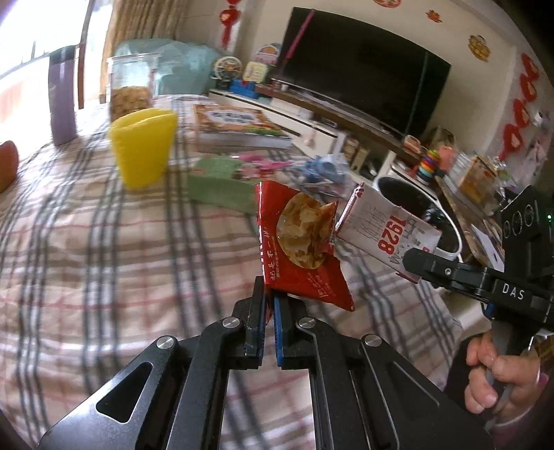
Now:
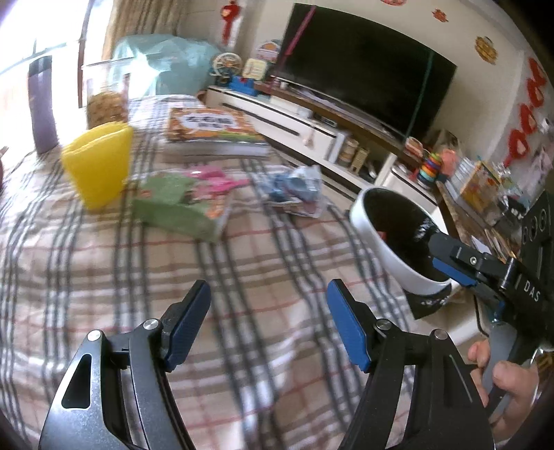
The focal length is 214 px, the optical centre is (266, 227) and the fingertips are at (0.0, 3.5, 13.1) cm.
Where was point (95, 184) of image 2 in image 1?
[141, 163]
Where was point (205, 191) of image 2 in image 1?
[253, 171]
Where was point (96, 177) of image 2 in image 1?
[144, 155]
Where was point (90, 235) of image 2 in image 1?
[136, 212]
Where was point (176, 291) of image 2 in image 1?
[236, 258]
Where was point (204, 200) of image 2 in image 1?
[253, 178]
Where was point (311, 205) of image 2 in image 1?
[340, 186]
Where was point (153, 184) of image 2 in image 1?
[203, 165]
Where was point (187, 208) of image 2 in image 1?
[243, 183]
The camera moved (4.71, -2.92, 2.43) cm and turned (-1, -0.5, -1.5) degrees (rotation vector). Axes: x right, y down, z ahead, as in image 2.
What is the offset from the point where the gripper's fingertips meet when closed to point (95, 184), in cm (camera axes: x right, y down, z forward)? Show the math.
Same point in image 1: (141, 163)
Lens distortion: too large to triangulate
Estimated depth ≈ 15.8 cm
Right of the camera ≈ -16.9 cm
Down from the camera ≈ -4.3 cm
From the fingertips = (right, down, depth) - fingertips = (-16.9, -4.3, 15.8) - (0.0, 3.5, 13.1) = (-16.9, -7.8, 2.7) cm
Is that point where the fingertips would close? no
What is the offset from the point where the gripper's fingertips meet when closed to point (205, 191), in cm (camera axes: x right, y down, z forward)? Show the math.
Same point in image 1: (253, 171)
Lens distortion: small
Without the rotation = (253, 171) rotated by (1, 0.5, 1.5) degrees = (256, 167)
Parallax in x = 256 - 205 = 51 px
Pixels from centre = 256 - 266 = -10 px
Depth = (focal length × move right - pixels from centre × move ahead) / parallax = (214 × 4.71 - (-10) × 2.43) / 51 = (1007.94 - (-24.3)) / 51 = 1032.24 / 51 = 20.2 cm
Right of the camera ≈ -5.9 cm
Down from the camera ≈ -3.5 cm
From the fingertips = (right, down, depth) - fingertips = (-5.9, -3.5, 20.2) - (0.0, 3.5, 13.1) = (-5.9, -7.0, 7.1) cm
Is that point where the fingertips would close? no
